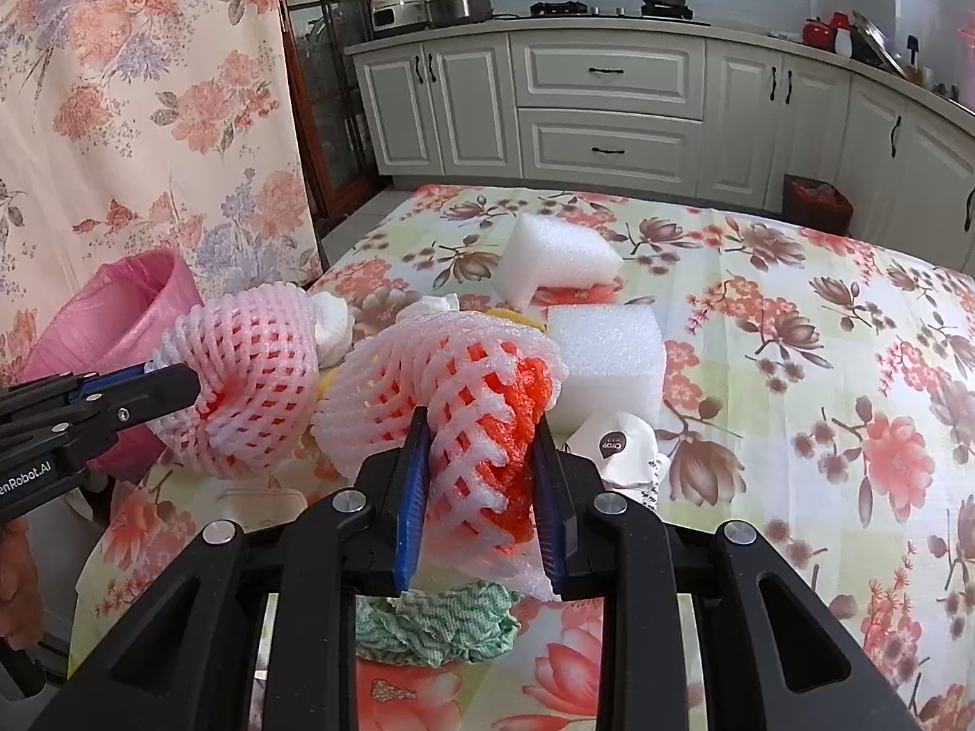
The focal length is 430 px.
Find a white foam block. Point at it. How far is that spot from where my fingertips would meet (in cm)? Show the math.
Where the fingertips would meet: pixel (479, 435), depth ≈ 12.9 cm
White foam block: pixel (548, 251), depth ≈ 31.0 cm
Ahead = object depth − fingertip depth = 31.0 − 12.9 = 18.1 cm
Right of the fingertips ≈ 5.2 cm
Down from the fingertips ≈ -8.5 cm
Distance = √(ahead² + right² + down²) = √(18.1² + 5.2² + (-8.5)²) = 20.7 cm
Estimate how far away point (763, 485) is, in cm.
19.3
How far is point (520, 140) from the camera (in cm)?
166.3
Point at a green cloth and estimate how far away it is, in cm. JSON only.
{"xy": [467, 622], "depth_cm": 14.2}
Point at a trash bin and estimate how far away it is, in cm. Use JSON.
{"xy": [815, 204], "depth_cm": 106.5}
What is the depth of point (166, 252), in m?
0.384
